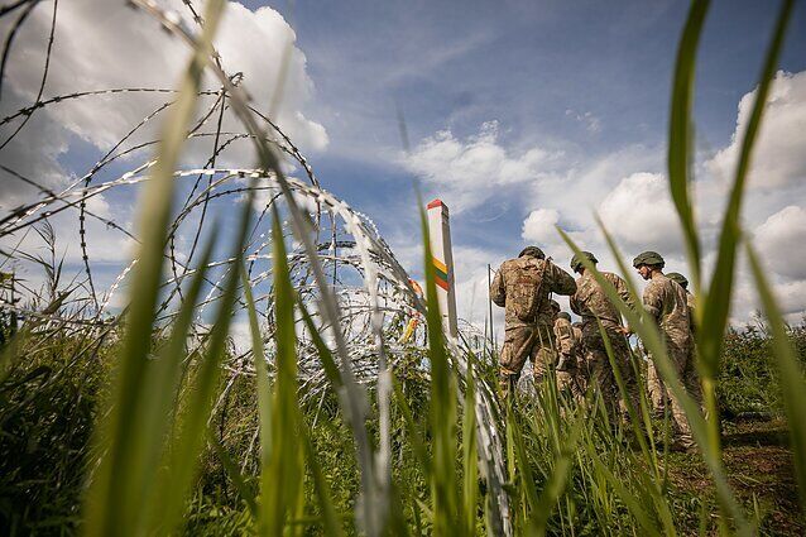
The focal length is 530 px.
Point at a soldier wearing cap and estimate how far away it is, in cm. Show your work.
Pixel: (671, 332)
Endpoints: (653, 252), (691, 446)
Size in pixels = √((691 − 653)² + (446 − 252)²) = 198 px
True size ≈ 177.5 cm
Depth = focal length × true size / size in pixels = 530 × 177.5 / 198 = 475.1 cm
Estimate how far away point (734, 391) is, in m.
6.057
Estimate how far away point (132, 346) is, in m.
0.914
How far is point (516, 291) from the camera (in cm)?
520.0
